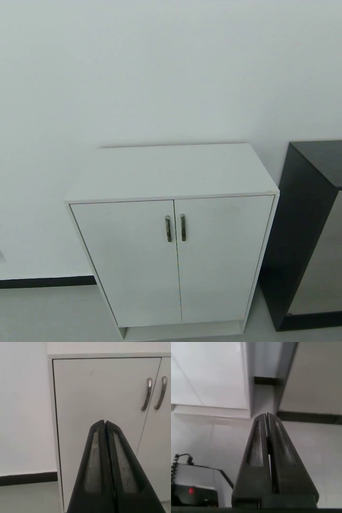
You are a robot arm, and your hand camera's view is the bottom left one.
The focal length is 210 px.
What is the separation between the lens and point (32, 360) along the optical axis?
705 mm

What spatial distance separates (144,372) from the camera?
478mm

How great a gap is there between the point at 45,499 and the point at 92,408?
2.186 ft

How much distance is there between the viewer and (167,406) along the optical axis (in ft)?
1.814

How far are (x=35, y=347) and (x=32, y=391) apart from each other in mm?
159

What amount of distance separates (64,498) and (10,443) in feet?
1.165

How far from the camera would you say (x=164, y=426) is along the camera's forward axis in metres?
0.598

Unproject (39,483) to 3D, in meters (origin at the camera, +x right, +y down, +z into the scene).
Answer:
(-0.233, 0.285, 1.060)

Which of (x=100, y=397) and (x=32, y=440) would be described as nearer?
(x=100, y=397)

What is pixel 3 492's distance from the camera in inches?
40.17

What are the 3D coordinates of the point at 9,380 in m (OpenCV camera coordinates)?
(-0.263, -0.162, 0.735)

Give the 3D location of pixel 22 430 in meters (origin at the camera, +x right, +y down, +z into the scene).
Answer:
(-0.260, 0.011, 0.869)

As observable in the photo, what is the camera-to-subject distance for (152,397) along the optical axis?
0.525 meters

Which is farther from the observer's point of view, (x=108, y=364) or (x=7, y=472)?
(x=7, y=472)

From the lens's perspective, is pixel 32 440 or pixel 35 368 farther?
pixel 32 440

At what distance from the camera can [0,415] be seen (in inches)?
32.09

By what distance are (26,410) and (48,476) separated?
1.300 ft

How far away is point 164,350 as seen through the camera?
1.536 ft

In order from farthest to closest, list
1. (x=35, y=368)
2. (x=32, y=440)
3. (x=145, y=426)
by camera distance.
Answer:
(x=32, y=440), (x=35, y=368), (x=145, y=426)

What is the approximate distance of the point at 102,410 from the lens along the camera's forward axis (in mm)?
521

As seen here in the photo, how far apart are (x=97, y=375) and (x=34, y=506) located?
2.479 ft

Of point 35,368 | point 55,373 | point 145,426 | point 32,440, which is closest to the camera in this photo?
point 55,373

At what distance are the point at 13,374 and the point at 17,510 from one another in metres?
0.618
